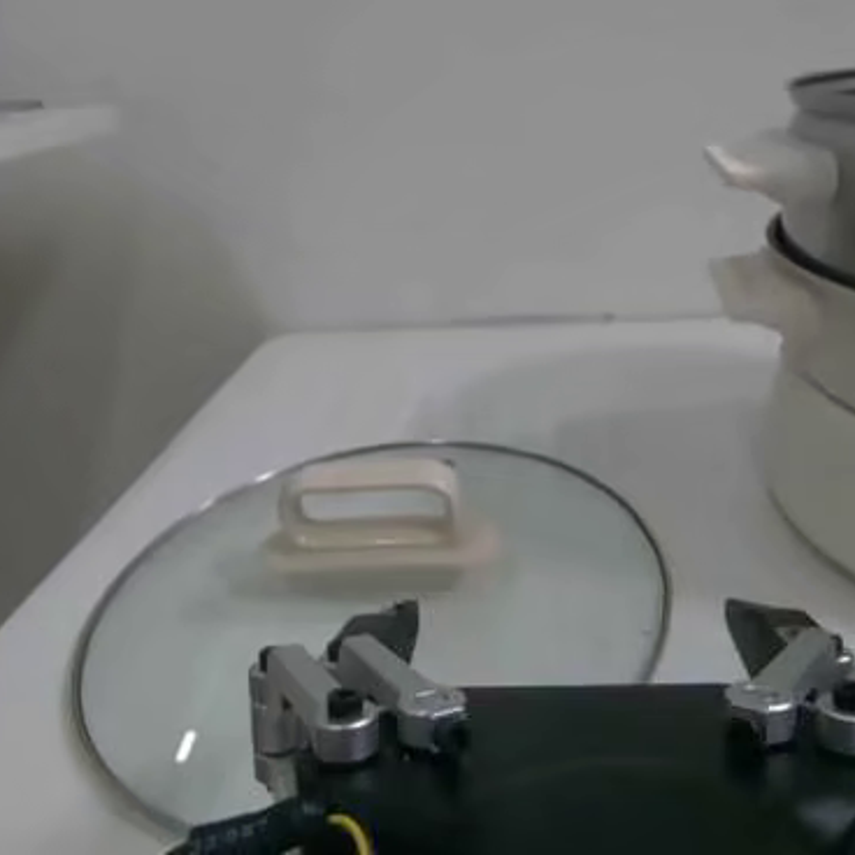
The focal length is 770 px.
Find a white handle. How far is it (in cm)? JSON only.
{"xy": [772, 163], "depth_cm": 32.2}
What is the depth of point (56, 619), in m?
0.38
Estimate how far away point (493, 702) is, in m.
0.16
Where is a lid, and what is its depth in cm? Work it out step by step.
Position in the image: (463, 526)
Edge pixels: (72, 703), (634, 518)
Size in the image = sqrt((634 - 72)^2 + (703 - 518)^2) = 592 px
Real size: about 28.5 cm
Depth = focal length * real size / size in the image = 770 * 28.5 / 592 = 37.1 cm
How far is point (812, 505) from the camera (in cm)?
38.1
